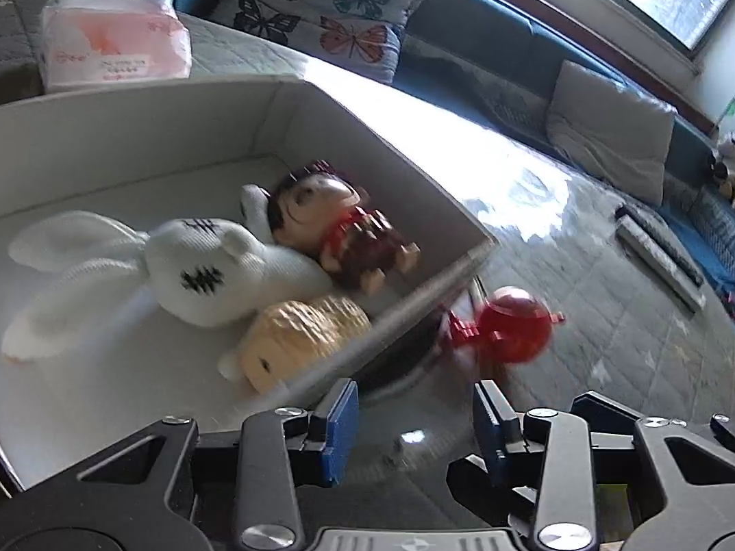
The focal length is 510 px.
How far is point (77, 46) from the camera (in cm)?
27.5
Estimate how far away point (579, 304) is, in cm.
43.5
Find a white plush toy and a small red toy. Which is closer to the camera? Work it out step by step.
White plush toy: pixel (209, 273), depth ≈ 20.8 cm
Small red toy: pixel (514, 323), depth ≈ 30.2 cm
Depths: 20.8 < 30.2
Closer to the camera: white plush toy
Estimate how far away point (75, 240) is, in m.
0.191
